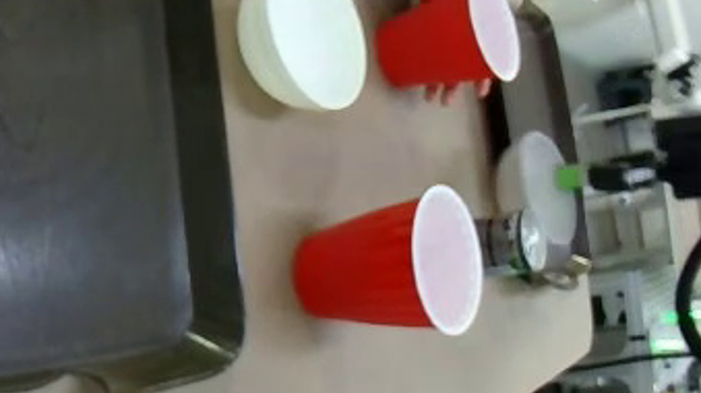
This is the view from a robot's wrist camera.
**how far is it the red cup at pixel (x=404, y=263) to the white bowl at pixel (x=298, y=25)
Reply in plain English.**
Somewhere around 0.170m.

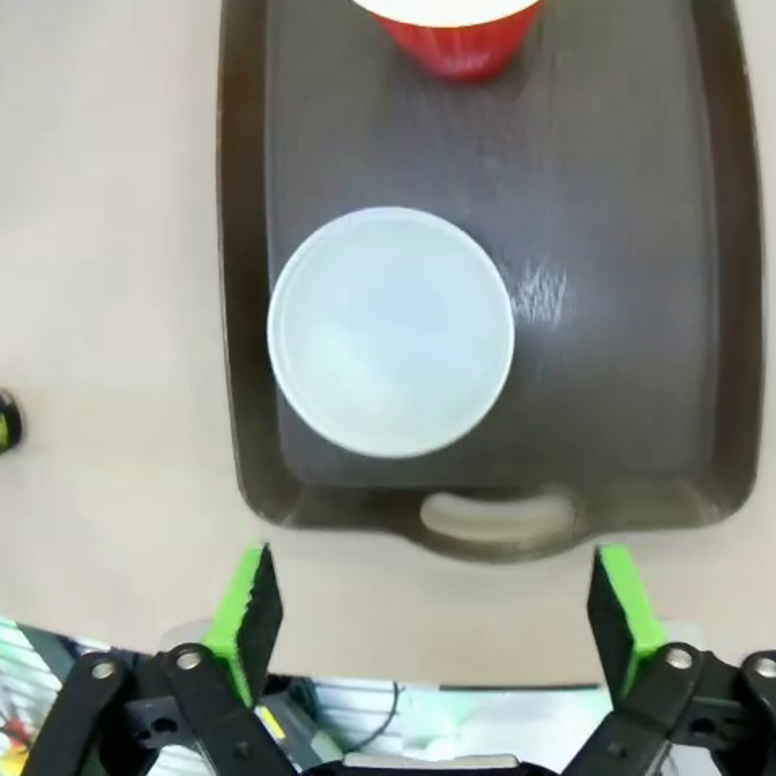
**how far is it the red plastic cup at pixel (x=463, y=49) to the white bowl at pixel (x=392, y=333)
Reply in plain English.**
Somewhere around 0.148m.

